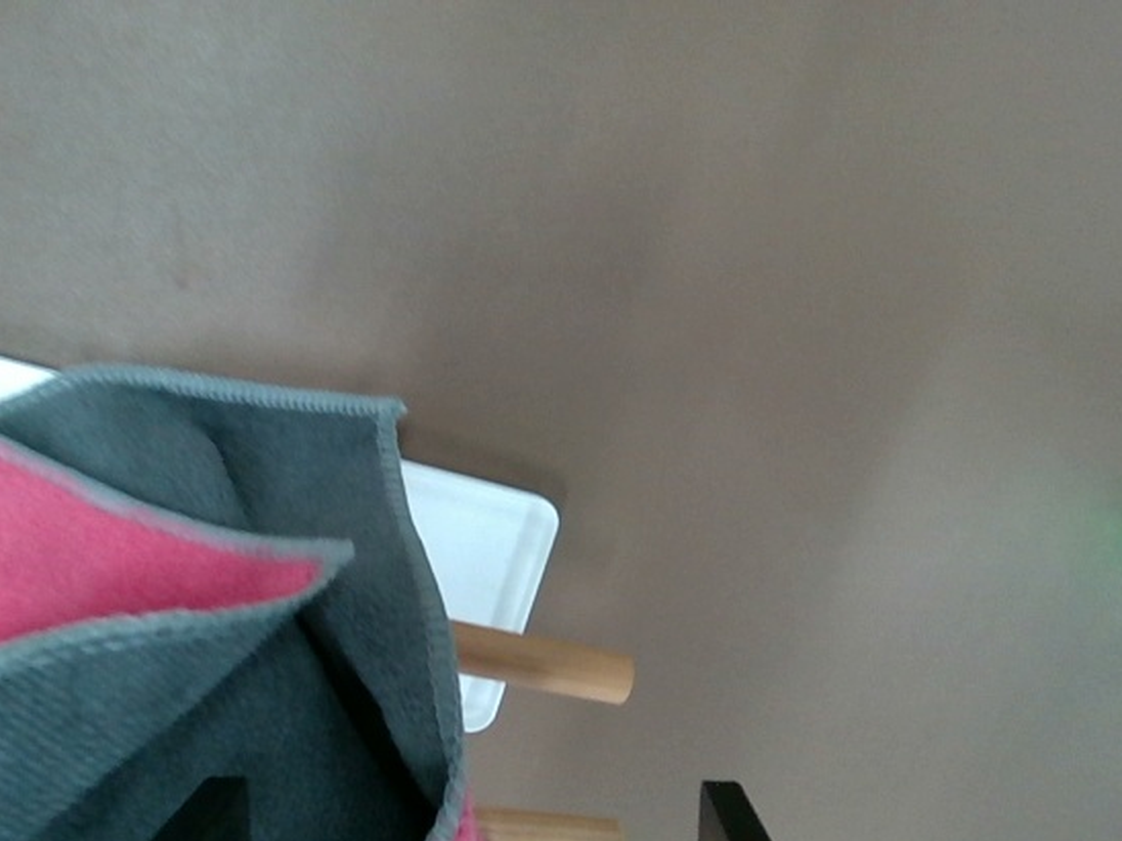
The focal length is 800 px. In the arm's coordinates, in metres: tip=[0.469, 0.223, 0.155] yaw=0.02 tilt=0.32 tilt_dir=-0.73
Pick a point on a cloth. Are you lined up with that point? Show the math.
Cloth: pixel (148, 582)
Spot straight below the gripper: (476, 799)
Offset right in the picture ~ -0.061 m
Offset up in the picture ~ 0.046 m
Picture right, in the arm's axes = (cos(yaw), sin(yaw)) = (cos(0.02), sin(0.02)) = (1.000, 0.020)
Picture up, in the arm's axes = (-sin(yaw), cos(yaw)) = (-0.020, 1.000)
Move = offset right * picture right + offset up * picture up = -0.061 * (1.000, 0.020) + 0.046 * (-0.020, 1.000) = (-0.062, 0.045) m
Goal = tip + move = (0.469, 0.223) + (-0.062, 0.045) = (0.407, 0.268) m
Length of the move = sqrt((-0.062)**2 + 0.045**2) = 0.077 m
Lined up (within 0.02 m)? 0.077 >= 0.02, so no
